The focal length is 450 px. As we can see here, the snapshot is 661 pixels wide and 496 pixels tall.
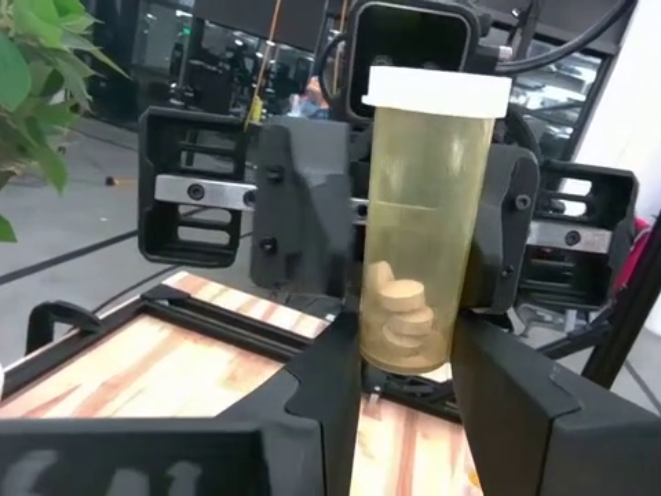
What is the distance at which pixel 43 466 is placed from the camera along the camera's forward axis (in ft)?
0.125

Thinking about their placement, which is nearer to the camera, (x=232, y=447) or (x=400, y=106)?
(x=232, y=447)

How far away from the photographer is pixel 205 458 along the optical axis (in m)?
0.037

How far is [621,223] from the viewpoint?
16.5 centimetres

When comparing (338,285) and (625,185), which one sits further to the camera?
(625,185)

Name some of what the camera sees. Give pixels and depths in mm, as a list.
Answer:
- bottle [426, 228]: 87 mm

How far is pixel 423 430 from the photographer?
0.672 m

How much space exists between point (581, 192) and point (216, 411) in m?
0.559

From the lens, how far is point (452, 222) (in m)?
0.087

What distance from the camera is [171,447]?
1.43 inches

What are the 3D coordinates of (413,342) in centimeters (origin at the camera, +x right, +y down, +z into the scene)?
(1.8, 2.0, 9.5)

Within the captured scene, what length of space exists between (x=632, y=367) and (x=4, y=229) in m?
3.882

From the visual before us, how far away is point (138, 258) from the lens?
2.956 metres

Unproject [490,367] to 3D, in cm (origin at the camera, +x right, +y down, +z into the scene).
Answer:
(2.8, 2.0, 7.4)

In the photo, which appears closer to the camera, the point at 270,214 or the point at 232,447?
the point at 232,447

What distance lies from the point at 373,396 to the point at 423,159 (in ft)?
2.243

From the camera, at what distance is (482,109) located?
0.077 m
